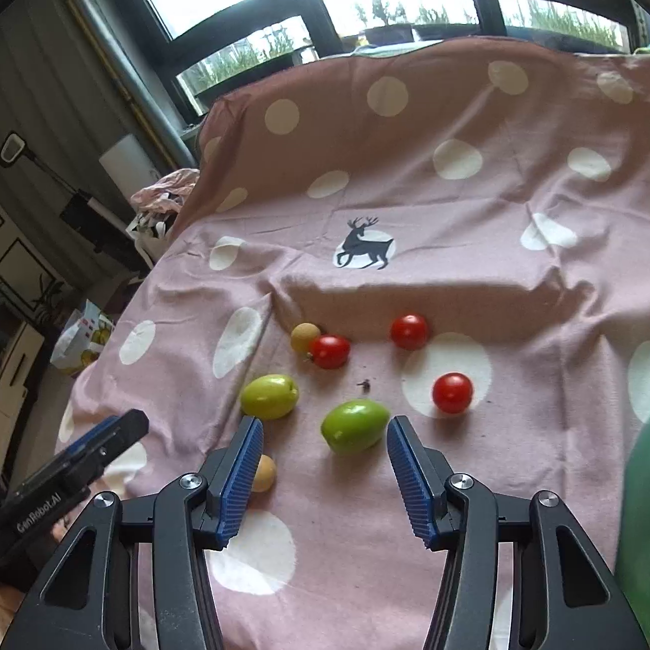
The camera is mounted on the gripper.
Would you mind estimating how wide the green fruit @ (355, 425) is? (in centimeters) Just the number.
4.4

